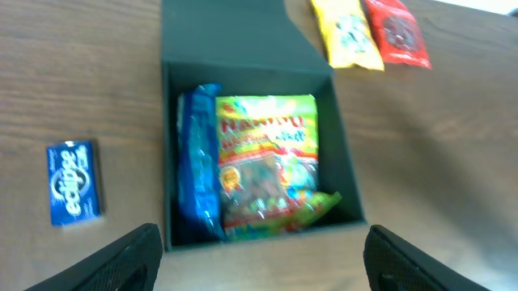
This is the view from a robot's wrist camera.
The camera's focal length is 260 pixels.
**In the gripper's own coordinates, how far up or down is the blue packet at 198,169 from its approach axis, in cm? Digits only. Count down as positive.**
6.8

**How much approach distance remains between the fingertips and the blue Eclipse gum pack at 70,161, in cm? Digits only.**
15.1

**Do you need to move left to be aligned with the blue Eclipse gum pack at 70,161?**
yep

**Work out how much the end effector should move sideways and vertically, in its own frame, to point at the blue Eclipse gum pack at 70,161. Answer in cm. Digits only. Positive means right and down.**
(-18.6, 5.4)

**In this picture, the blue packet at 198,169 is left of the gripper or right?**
left

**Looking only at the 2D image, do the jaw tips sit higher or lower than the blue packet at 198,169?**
lower

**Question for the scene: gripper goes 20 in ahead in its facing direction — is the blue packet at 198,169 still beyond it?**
nope

